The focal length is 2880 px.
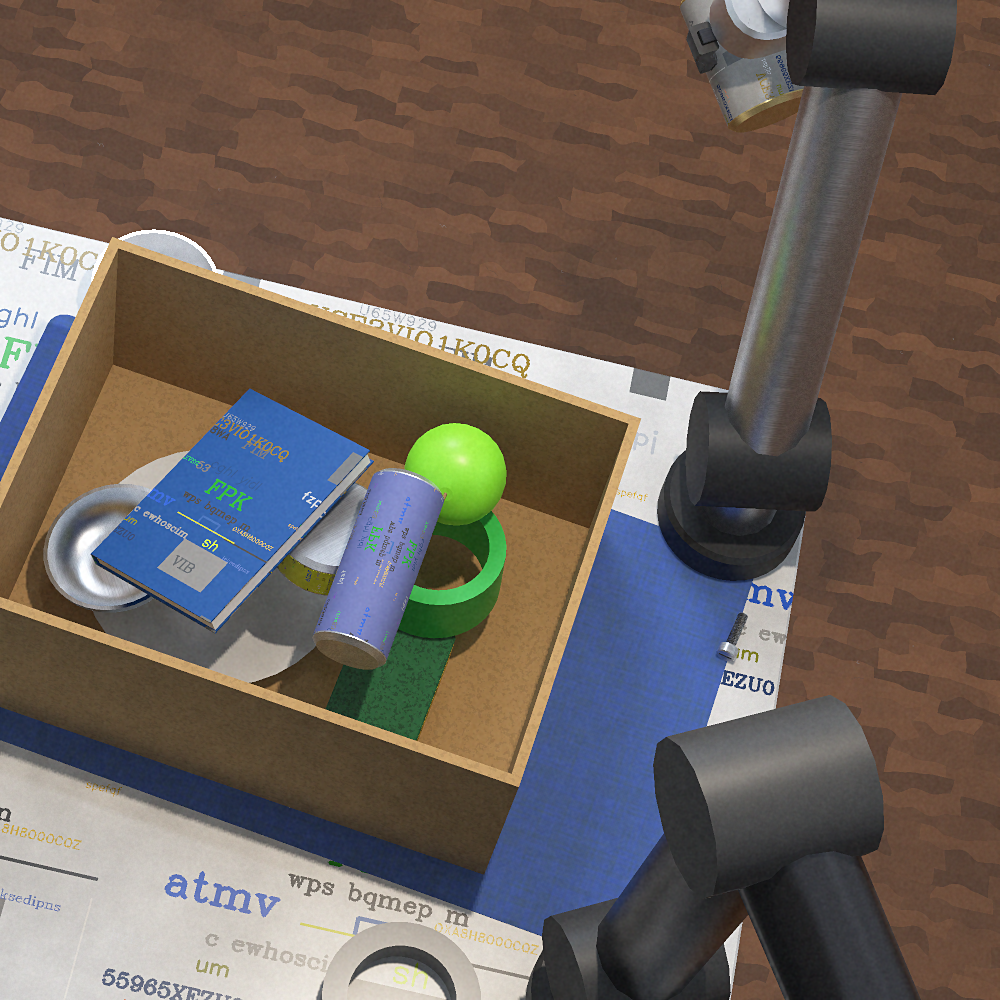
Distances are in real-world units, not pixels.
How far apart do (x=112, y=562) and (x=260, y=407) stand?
16.0 cm

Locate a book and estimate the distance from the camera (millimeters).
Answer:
(232, 509), 2020 millimeters

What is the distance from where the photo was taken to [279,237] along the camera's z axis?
319.4 cm

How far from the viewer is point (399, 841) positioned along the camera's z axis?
6.741ft

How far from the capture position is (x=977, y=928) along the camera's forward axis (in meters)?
2.933

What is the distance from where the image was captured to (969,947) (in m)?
2.922

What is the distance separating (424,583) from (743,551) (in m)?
0.242

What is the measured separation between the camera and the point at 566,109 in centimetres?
332.8

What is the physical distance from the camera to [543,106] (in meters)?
3.326

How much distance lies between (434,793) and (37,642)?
0.288 meters

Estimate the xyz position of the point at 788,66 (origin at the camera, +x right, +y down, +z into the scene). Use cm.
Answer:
(18.9, -28.4, 188.5)

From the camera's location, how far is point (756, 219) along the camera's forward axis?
3.295m

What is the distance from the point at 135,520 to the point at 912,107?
5.345 ft

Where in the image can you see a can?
(378, 569)

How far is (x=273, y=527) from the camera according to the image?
2002mm

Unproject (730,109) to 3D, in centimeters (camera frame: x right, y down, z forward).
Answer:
(17.6, -29.9, 220.2)

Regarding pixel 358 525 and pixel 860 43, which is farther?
pixel 358 525

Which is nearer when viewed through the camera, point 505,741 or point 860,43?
point 860,43

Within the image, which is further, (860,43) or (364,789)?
(364,789)
